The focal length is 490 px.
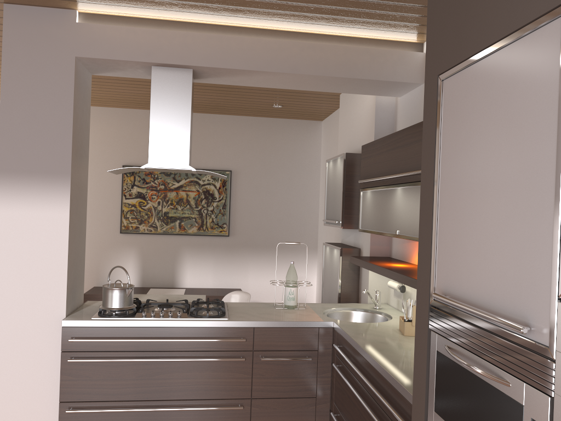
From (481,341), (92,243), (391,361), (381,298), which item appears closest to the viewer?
(481,341)

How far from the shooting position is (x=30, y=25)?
9.20ft

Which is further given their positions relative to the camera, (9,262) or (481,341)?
(9,262)

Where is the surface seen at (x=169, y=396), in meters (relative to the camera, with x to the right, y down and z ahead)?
(-0.65, 1.09, 2.85)

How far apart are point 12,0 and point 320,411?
118 inches

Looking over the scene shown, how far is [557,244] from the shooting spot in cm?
104

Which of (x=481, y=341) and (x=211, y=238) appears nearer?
(x=481, y=341)

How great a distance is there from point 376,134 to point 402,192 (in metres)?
1.08

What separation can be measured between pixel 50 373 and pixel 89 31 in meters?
2.01

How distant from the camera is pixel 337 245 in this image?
13.2 ft

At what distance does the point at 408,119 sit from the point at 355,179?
2.22ft

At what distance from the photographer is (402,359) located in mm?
2270

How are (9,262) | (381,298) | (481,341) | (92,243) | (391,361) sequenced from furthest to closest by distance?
(92,243) > (381,298) > (9,262) > (391,361) > (481,341)

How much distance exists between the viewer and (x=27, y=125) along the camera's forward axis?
280 cm

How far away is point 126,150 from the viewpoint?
5.72 metres

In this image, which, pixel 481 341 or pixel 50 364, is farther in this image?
pixel 50 364

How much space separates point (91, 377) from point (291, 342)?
3.85ft

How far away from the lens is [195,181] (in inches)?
229

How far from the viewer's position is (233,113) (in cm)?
576

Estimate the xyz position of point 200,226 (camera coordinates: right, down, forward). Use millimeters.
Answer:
(-958, 194, 5837)

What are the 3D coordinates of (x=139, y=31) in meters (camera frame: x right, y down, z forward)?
(-0.84, -1.06, 2.89)

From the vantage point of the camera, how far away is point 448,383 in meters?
1.47

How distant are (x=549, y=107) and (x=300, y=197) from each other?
4947 millimetres
